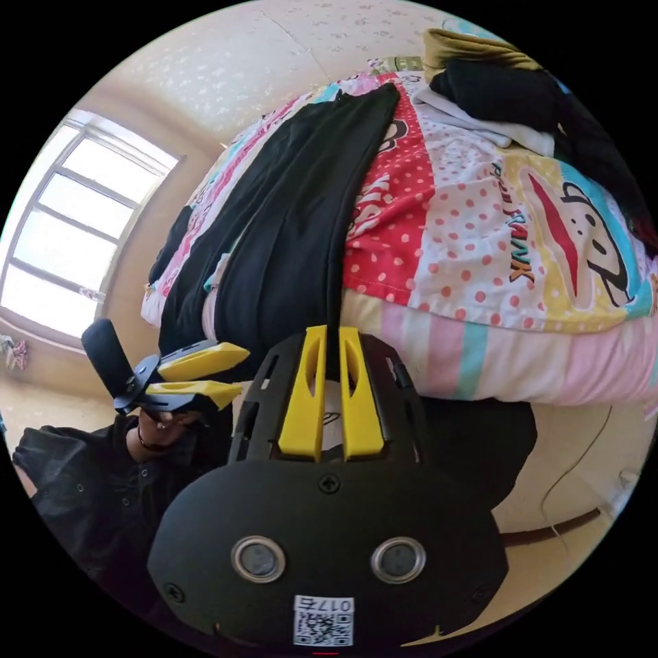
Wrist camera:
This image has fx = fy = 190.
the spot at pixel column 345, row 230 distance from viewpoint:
175 millimeters
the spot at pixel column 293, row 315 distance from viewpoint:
193 millimeters
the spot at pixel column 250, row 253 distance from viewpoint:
245 millimeters
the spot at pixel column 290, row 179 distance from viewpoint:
250 millimeters
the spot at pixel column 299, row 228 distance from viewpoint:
213 millimeters
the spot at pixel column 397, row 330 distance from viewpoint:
150 millimeters
